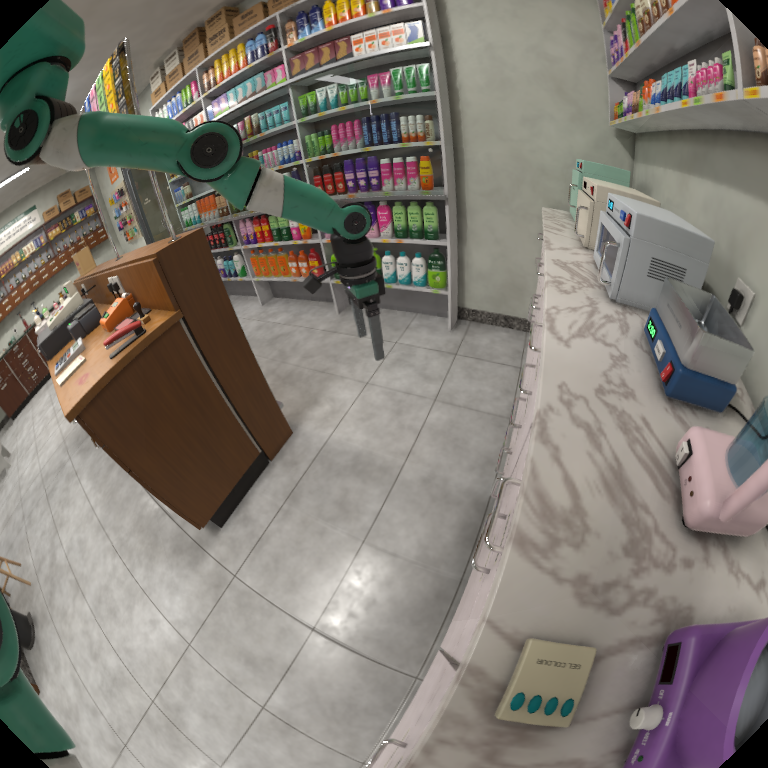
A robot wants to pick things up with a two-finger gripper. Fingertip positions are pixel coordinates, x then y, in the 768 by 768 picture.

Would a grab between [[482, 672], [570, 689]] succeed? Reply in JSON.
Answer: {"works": false, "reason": "finger_hits_object"}

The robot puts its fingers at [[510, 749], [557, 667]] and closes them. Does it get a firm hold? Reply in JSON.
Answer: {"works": false, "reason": "finger_hits_object"}

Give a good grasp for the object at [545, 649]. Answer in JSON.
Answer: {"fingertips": [[500, 675], [589, 687]]}

